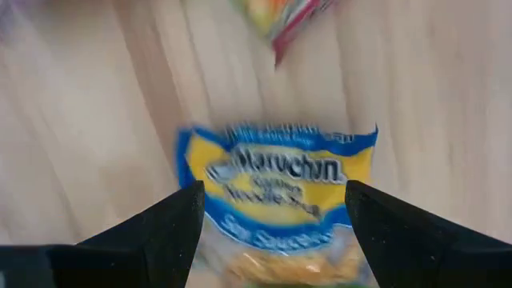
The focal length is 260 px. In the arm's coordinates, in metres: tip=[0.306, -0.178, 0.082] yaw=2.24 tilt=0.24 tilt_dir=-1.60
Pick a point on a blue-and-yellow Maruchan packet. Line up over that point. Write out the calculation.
Blue-and-yellow Maruchan packet: pixel (274, 169)
Going straight down, the gripper lands at: (288, 153)
Error right in the picture ≈ -0.009 m
Error up in the picture ≈ -0.012 m
Picture right, in the arm's axes = (cos(yaw), sin(yaw)) = (cos(2.24), sin(2.24)) = (-0.620, 0.784)
Picture up, in the arm's axes = (-sin(yaw), cos(yaw)) = (-0.784, -0.620)
Move = error right × picture right + error up × picture up = -0.009 × (-0.620, 0.784) + (-0.012) × (-0.784, -0.620) = (0.015, 0.000) m
Goal = tip + move = (0.306, -0.178) + (0.015, 0.000) = (0.321, -0.178) m
Length of the move = √(0.015² + 0.000²) = 0.015 m
Lined up before the move (within 0.02 m)? 0.015 < 0.02, so yes
